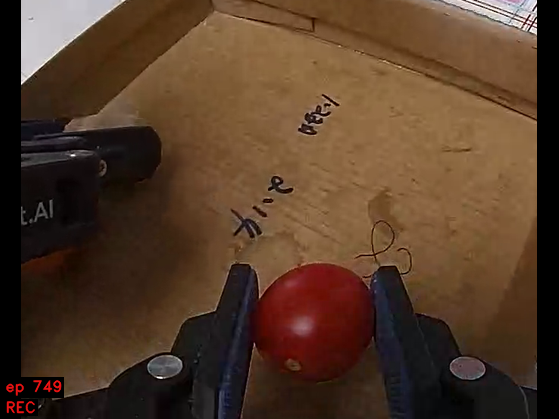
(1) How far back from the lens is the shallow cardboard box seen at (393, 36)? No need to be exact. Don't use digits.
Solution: Nineteen centimetres
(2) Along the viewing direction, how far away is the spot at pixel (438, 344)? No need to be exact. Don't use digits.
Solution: Nine centimetres
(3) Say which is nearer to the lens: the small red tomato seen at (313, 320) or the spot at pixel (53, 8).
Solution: The small red tomato seen at (313, 320)
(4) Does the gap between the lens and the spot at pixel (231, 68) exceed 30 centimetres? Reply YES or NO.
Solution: NO
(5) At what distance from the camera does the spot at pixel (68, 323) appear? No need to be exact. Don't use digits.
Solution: Fifteen centimetres
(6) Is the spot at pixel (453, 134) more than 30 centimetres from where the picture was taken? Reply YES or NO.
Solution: NO
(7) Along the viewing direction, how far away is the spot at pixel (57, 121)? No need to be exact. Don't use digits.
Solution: Seventeen centimetres
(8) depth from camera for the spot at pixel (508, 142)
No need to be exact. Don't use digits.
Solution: Seventeen centimetres
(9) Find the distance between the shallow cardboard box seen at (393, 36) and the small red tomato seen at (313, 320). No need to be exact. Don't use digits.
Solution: Fourteen centimetres
